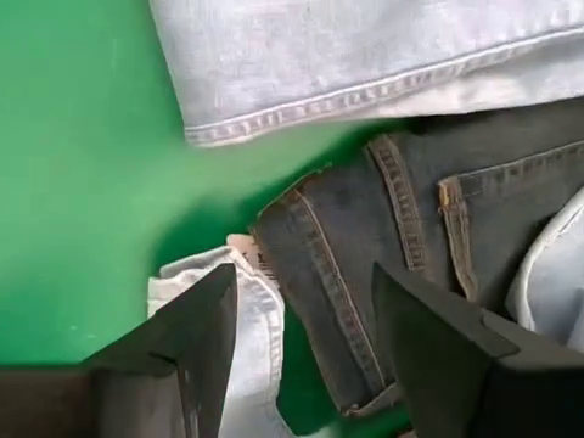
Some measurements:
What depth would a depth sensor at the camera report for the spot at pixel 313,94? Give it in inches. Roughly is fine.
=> The camera is separated from the spot at pixel 313,94 by 8 in.
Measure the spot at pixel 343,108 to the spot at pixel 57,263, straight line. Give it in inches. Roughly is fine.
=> The estimated distance from the spot at pixel 57,263 to the spot at pixel 343,108 is 8 in.
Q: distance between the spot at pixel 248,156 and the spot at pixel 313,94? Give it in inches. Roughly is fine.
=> The actual distance between the spot at pixel 248,156 and the spot at pixel 313,94 is close to 2 in.
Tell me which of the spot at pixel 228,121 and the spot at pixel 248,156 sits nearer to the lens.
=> Between the spot at pixel 228,121 and the spot at pixel 248,156, the lens is nearest to the spot at pixel 228,121.
